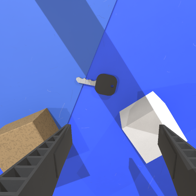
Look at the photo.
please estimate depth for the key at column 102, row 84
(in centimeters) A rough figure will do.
23 cm
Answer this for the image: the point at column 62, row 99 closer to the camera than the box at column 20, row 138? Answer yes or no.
No
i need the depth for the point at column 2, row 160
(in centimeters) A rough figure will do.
22 cm
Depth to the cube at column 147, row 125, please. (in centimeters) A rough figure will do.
19 cm
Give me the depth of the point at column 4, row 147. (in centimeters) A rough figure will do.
21 cm
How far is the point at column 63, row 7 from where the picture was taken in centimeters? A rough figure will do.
21 cm
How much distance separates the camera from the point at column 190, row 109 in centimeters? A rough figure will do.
23 cm
